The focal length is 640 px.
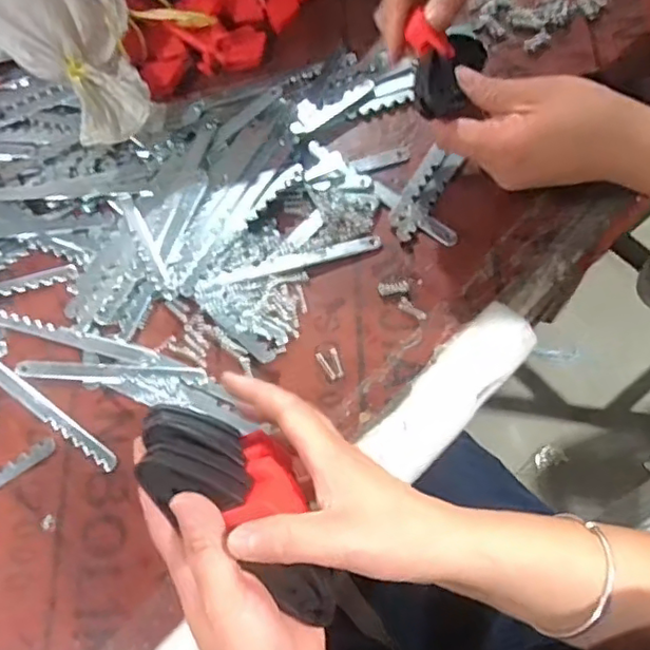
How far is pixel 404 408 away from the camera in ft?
1.459

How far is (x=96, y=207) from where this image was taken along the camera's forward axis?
1.761ft

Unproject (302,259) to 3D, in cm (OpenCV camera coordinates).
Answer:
(-1.8, -5.1, 50.4)

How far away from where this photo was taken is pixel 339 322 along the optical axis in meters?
0.483

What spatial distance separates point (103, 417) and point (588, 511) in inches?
35.46

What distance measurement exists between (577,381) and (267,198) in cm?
85.3

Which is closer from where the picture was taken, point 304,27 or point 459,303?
point 459,303

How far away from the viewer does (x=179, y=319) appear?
1.619 ft

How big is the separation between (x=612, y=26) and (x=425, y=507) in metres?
0.469

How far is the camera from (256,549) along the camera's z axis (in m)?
0.298

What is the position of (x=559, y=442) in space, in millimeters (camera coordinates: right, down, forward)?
(416, 209, 1112)

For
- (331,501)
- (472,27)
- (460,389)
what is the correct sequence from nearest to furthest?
(331,501)
(460,389)
(472,27)

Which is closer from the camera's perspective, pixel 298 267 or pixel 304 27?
pixel 298 267

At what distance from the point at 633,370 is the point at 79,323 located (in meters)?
0.957

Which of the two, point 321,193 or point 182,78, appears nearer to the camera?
point 321,193

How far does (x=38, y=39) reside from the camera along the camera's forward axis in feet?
1.685

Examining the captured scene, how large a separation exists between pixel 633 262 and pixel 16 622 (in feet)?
2.818

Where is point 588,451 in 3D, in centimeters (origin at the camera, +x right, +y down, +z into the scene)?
(46.3, 22.2, 110.2)

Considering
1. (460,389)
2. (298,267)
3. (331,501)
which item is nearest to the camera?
(331,501)

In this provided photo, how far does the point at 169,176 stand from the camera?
0.532 m

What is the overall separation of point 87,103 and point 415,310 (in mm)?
305

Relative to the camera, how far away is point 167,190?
0.526 m

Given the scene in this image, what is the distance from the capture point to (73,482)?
0.452 m
